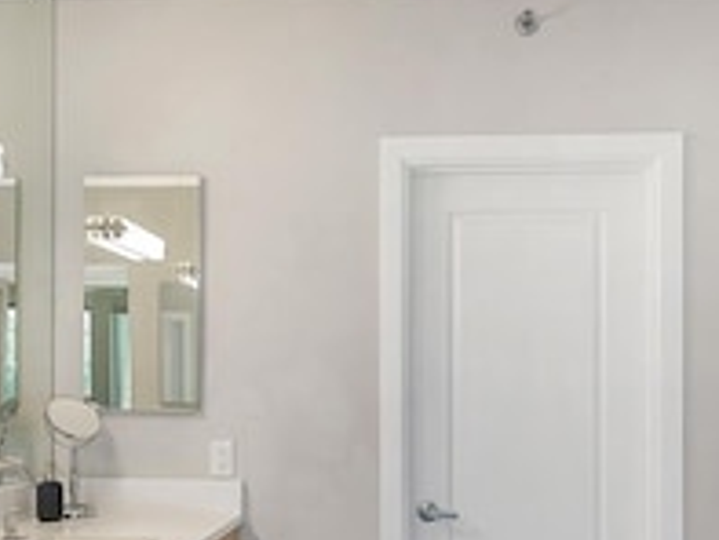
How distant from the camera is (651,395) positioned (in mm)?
2763

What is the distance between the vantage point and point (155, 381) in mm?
2796

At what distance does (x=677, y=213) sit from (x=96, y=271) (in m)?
1.85

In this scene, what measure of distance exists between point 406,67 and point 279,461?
1.33 meters

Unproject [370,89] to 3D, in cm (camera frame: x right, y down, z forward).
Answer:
(3, -55, 293)

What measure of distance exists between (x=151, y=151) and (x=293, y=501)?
4.03 ft

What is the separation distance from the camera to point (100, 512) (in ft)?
8.87

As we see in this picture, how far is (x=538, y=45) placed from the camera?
293cm

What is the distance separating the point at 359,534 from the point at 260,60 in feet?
5.12

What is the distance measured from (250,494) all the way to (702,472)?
1.42 meters

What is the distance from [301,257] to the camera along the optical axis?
2.85 metres

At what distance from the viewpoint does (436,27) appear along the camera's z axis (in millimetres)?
2954

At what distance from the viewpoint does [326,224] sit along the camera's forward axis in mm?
2867

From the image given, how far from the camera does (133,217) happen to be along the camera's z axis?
289cm

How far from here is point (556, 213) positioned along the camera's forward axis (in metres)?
2.95

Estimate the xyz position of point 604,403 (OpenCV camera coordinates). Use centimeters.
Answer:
(79, 45, 284)

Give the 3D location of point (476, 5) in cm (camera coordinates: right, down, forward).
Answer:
(37, -81, 295)

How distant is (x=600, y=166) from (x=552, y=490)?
3.48 feet
